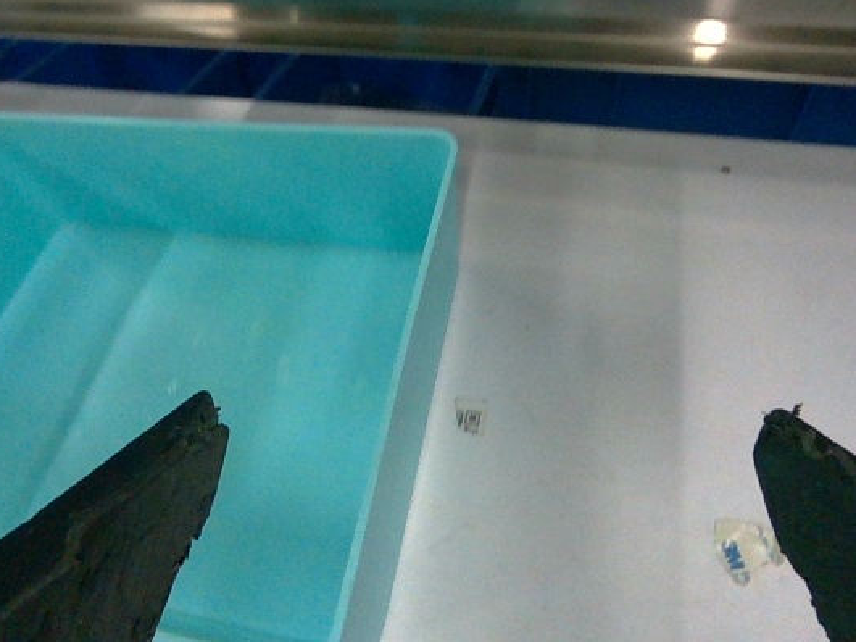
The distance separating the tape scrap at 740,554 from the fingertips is 262 millimeters.
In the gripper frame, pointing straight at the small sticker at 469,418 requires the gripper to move down.
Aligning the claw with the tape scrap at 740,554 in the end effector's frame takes 131 millimeters right and 193 millimeters down.
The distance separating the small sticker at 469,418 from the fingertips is 254 millimeters.
